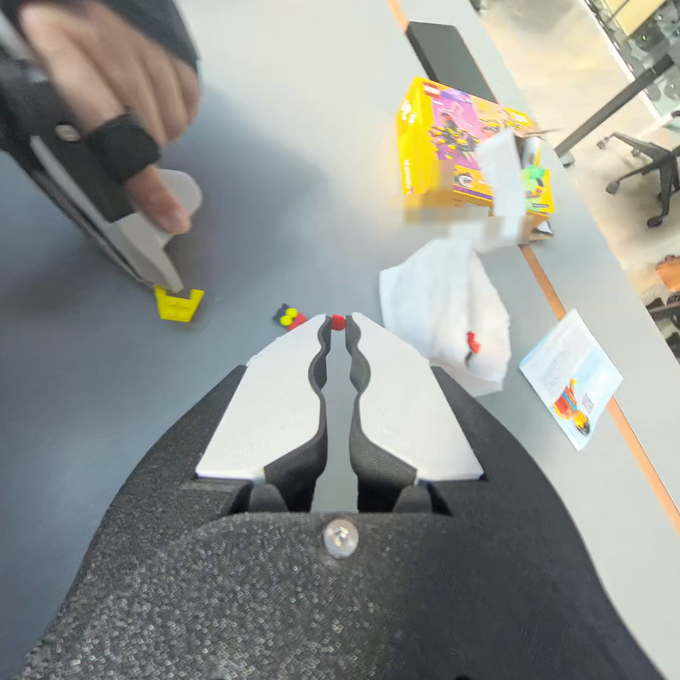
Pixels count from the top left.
Q: Which lies at a shorter distance from the camera: pixel <187, 661> or pixel <41, 611>?
A: pixel <187, 661>
Q: Which lies at a shorter distance from the camera: pixel <679, 46> or pixel <540, 364>?
A: pixel <540, 364>
Q: Which lies at a shorter distance from the camera: pixel <622, 17> or pixel <148, 424>?
A: pixel <148, 424>
Q: Compute the norm of the vector from pixel <41, 611> to pixel <622, 17>. Answer in m.
A: 4.680 m
Q: the depth at pixel <65, 363> in m?
A: 0.183 m
